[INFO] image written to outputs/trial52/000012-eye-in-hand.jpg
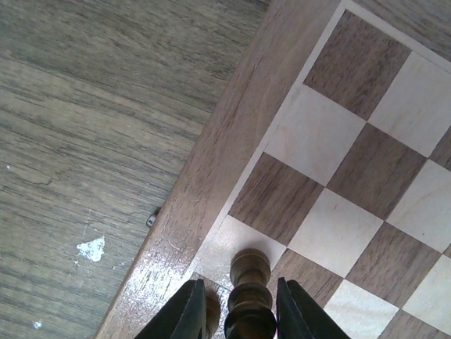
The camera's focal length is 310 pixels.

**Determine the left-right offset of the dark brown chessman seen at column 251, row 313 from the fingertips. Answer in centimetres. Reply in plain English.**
Roughly 0.3 cm right for the dark brown chessman seen at column 251, row 313.

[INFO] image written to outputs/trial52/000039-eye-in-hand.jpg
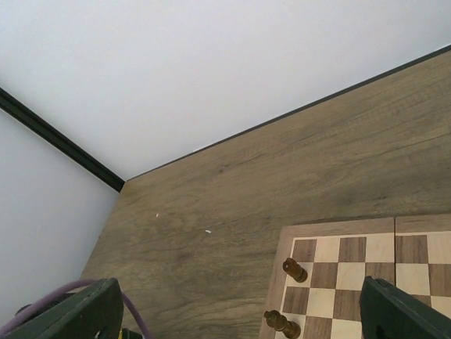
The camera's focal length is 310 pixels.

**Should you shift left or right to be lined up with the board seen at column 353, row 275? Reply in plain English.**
Right, as far as I can tell.

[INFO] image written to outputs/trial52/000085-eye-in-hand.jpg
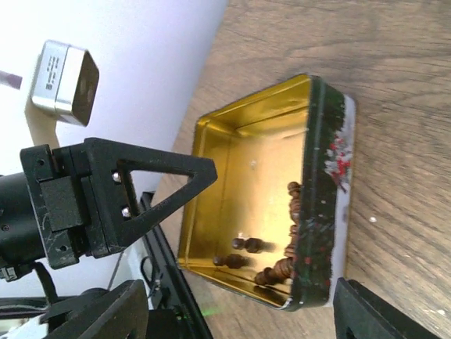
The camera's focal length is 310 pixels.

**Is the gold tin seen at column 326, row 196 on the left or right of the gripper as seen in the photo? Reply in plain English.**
That's right.

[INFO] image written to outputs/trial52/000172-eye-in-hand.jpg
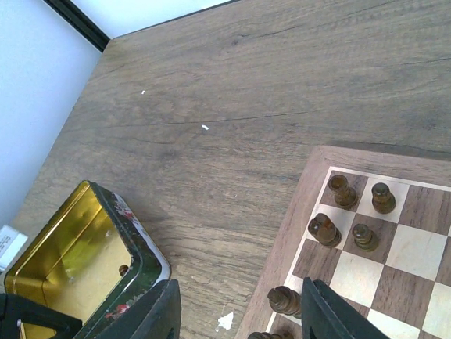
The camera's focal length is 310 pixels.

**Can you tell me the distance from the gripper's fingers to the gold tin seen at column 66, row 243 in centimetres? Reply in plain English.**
Around 40.0 cm, I'd say.

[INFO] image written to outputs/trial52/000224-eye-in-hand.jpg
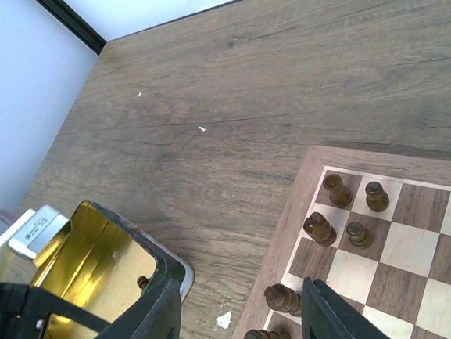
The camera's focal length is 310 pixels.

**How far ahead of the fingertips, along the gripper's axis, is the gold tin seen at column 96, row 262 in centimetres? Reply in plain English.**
About 24.0 cm.

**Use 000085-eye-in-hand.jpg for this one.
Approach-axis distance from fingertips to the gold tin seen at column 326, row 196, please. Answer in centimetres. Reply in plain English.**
12.3 cm more.

